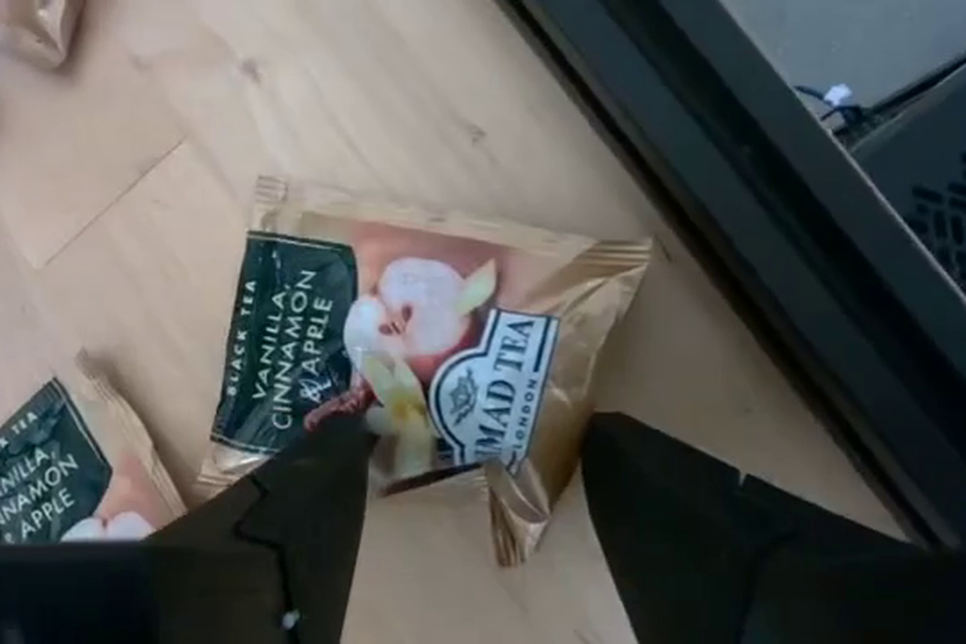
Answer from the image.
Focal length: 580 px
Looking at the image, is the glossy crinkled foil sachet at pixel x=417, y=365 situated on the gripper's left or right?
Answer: left
